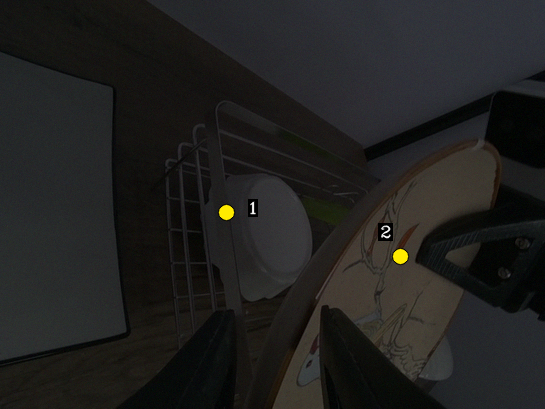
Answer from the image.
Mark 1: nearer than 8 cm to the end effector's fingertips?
No.
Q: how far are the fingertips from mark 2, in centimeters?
Mark 2 sits 8.9 cm from the gripper's fingertips.
